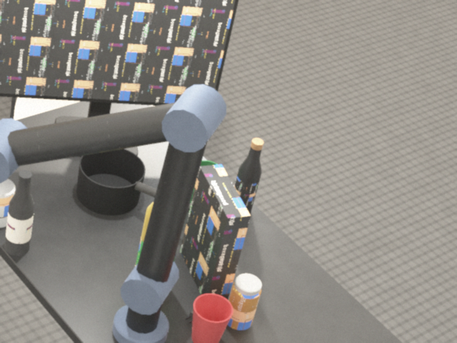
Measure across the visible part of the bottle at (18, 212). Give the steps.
True size ≈ 5.6 cm
Endpoints: (8, 211), (32, 214)
Size in the image = sqrt((32 - 8)^2 + (214 - 211)^2) = 24 px
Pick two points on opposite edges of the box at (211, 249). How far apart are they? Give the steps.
True size ≈ 30.3 cm
Endpoints: (201, 294), (228, 176)
Size in the image = sqrt((228 - 201)^2 + (294 - 176)^2) = 121 px
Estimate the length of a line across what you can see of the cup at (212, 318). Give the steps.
True size ≈ 8.5 cm
Endpoints: (192, 317), (229, 319)
Size in the image = sqrt((229 - 192)^2 + (319 - 317)^2) = 37 px
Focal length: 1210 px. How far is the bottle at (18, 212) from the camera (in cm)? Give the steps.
Distance = focal length * true size / size in the image = 1210 * 5.6 / 24 = 282.3 cm
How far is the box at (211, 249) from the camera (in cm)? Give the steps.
Distance = focal length * true size / size in the image = 1210 * 30.3 / 121 = 303.0 cm
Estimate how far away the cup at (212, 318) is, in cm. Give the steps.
Distance = focal length * true size / size in the image = 1210 * 8.5 / 37 = 278.0 cm
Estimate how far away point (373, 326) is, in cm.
296.5
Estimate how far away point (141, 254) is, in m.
2.641
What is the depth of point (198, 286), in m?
2.942
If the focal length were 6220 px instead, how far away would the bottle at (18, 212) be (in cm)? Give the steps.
Distance = focal length * true size / size in the image = 6220 * 5.6 / 24 = 1451.3 cm
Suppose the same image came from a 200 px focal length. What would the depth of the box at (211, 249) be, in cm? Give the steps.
Distance = focal length * true size / size in the image = 200 * 30.3 / 121 = 50.1 cm
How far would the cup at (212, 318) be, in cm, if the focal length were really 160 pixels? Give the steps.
Distance = focal length * true size / size in the image = 160 * 8.5 / 37 = 36.8 cm
